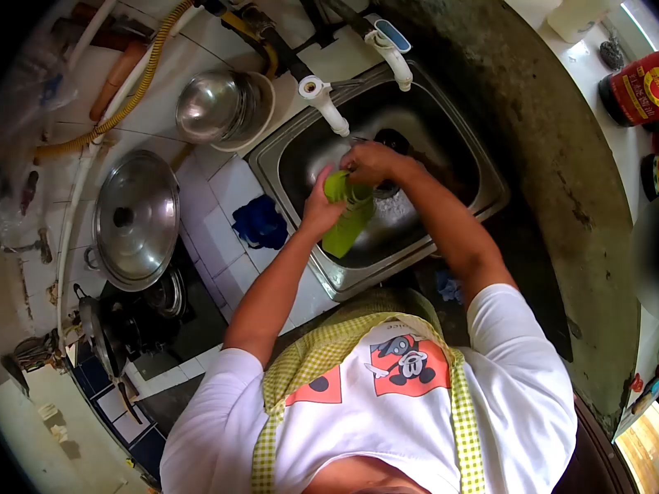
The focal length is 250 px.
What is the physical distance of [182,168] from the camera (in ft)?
2.118

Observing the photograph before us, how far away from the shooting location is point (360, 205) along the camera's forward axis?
582 mm

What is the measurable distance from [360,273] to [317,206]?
0.200 metres

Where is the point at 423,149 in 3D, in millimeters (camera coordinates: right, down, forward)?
(249, -264, 613)

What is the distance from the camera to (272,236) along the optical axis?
1.866 feet

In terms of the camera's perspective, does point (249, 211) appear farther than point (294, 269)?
Yes

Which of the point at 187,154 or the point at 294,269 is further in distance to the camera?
the point at 187,154

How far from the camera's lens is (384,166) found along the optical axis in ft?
1.243

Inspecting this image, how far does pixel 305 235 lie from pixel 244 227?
0.226m

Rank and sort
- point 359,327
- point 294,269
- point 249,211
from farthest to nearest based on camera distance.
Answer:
1. point 249,211
2. point 294,269
3. point 359,327

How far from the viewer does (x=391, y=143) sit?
1.833 ft

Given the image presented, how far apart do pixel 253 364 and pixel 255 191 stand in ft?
1.381

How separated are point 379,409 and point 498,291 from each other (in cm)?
17.6

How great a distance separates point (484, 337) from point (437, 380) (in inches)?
2.79

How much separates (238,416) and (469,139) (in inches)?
24.15

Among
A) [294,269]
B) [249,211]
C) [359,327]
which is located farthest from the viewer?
[249,211]

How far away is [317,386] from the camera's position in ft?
0.715

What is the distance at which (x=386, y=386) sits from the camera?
20.2 cm

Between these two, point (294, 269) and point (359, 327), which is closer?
point (359, 327)

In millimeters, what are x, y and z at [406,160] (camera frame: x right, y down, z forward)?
(120, -138, 373)

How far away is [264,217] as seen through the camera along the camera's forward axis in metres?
0.577

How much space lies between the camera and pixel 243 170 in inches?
23.23

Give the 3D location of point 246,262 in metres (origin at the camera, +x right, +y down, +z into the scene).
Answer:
(-0.218, 0.038, 0.635)
